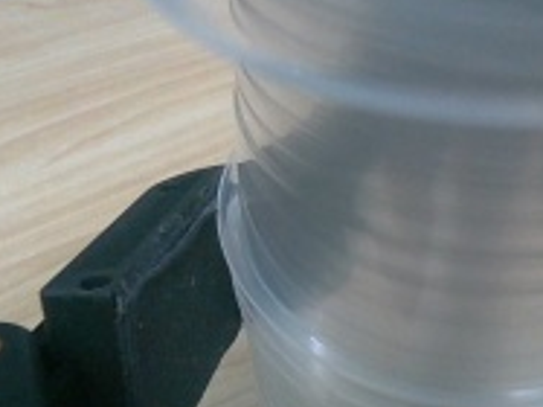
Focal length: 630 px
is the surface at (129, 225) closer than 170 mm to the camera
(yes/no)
yes

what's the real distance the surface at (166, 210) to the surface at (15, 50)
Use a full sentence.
A straight line from the surface at (166, 210) to the surface at (15, 50) would be 253 mm long.

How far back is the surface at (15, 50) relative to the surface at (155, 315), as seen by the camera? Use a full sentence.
Compared with the surface at (155, 315), the surface at (15, 50) is farther from the lens by 234 mm.

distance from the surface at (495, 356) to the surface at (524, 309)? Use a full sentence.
Taking depth into account, the surface at (495, 356) and the surface at (524, 309) are 8 mm apart.

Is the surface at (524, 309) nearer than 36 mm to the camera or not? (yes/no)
no

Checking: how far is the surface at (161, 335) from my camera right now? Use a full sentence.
The camera sees the surface at (161, 335) at a depth of 78 mm.

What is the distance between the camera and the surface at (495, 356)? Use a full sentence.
Measured from the camera, the surface at (495, 356) is 78 mm away.

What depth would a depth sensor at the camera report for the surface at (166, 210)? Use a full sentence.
The camera's distance to the surface at (166, 210) comes out to 89 mm.

